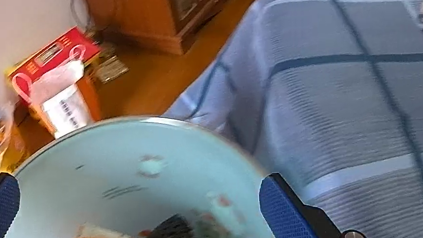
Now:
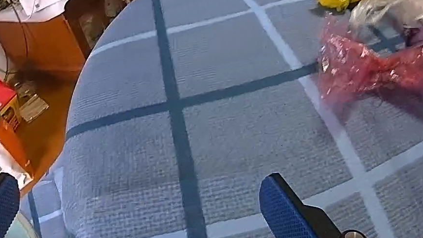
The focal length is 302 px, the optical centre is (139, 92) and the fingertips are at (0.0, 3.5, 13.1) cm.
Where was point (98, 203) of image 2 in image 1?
[331, 129]
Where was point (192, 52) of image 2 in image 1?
[366, 20]
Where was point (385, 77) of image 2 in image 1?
out of view
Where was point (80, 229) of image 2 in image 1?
[314, 154]
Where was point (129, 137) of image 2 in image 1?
[340, 77]
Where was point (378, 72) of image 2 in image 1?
out of view
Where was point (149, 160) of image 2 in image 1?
[364, 98]
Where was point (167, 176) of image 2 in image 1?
[382, 112]
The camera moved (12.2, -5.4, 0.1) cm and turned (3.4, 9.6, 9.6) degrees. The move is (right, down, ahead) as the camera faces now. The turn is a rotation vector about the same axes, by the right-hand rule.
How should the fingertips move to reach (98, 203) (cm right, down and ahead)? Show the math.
Match in image 1: (331, 129)
Lens distortion: too large to triangulate
Estimated depth ≈ 17.7 cm
Right of the camera ≈ -2.6 cm
Down from the camera ≈ 6.9 cm
Offset = (right, down, depth) - fingertips = (-2.6, 6.9, 17.7) - (0.0, 3.5, 13.1) = (-2.6, 3.4, 4.6) cm
Between the fingers? no
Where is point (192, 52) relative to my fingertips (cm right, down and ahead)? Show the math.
Match in image 1: (366, 20)
Lens distortion: too large to triangulate
Estimated depth ≈ 26.8 cm
Right of the camera ≈ 4.8 cm
Down from the camera ≈ -3.7 cm
Offset = (right, down, depth) - fingertips = (4.8, -3.7, 26.8) - (0.0, 3.5, 13.1) = (4.8, -7.2, 13.7) cm
Between the fingers? no
